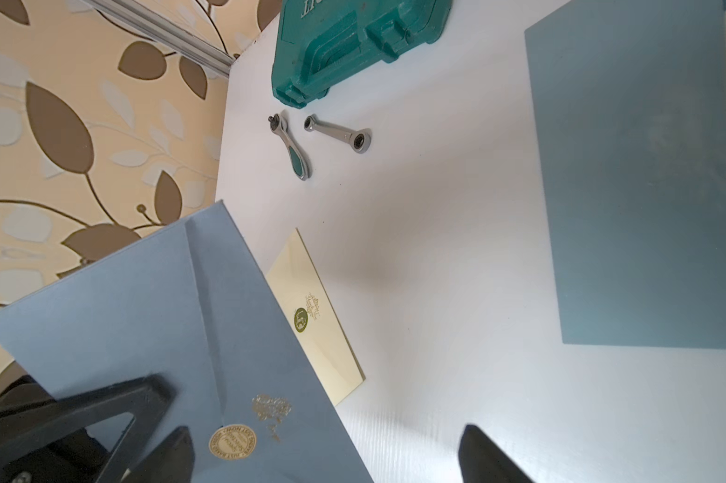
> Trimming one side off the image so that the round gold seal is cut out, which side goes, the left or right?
left
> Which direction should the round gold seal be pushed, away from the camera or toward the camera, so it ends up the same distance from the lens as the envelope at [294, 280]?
away from the camera
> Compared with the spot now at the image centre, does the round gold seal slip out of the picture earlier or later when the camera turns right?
earlier
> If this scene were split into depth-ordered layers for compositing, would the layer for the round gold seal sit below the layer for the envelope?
no
